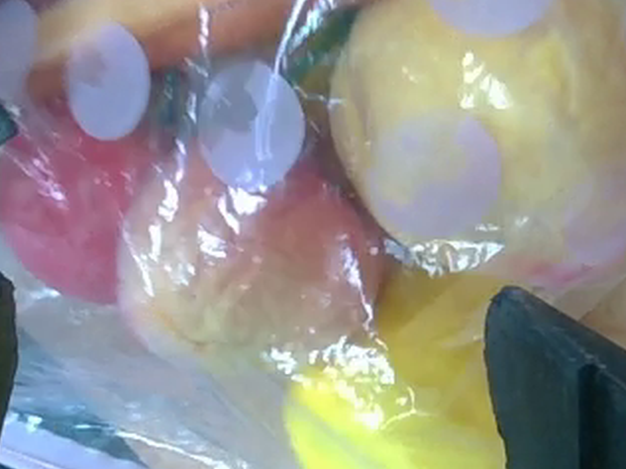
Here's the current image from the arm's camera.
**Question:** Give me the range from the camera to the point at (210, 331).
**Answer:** 19.8 cm

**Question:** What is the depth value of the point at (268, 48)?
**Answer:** 17.5 cm

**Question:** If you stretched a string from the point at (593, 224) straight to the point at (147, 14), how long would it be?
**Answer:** 10.5 cm

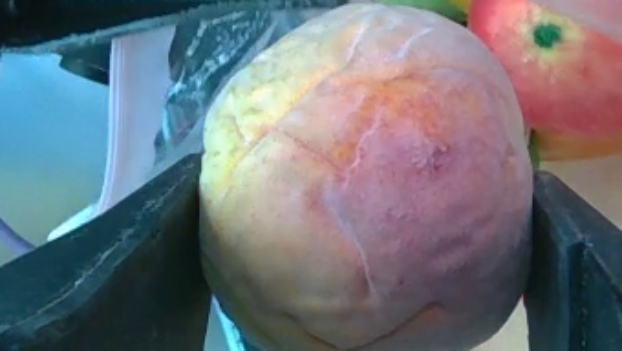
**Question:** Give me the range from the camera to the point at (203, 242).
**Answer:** 12.9 cm

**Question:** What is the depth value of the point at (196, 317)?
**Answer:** 13.4 cm

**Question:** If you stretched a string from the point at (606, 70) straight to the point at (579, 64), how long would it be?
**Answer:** 0.8 cm

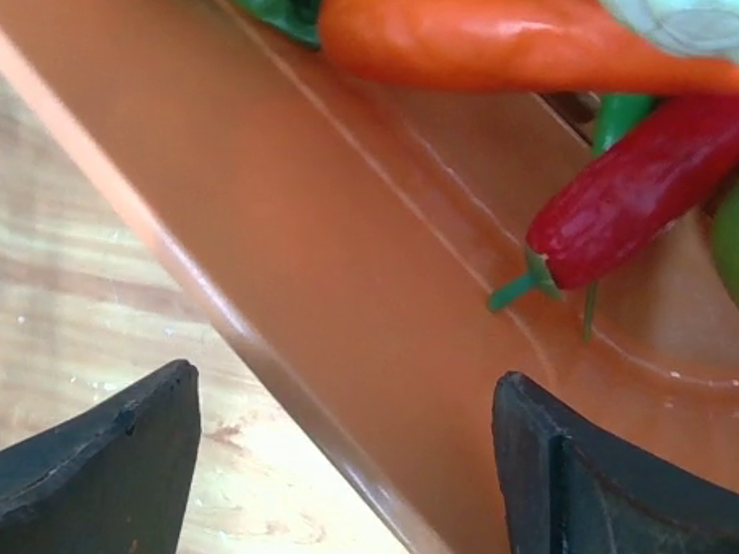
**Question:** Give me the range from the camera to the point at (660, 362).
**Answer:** 24.3 cm

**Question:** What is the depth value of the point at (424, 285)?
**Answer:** 20.2 cm

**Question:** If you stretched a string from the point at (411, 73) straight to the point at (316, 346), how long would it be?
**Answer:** 10.9 cm

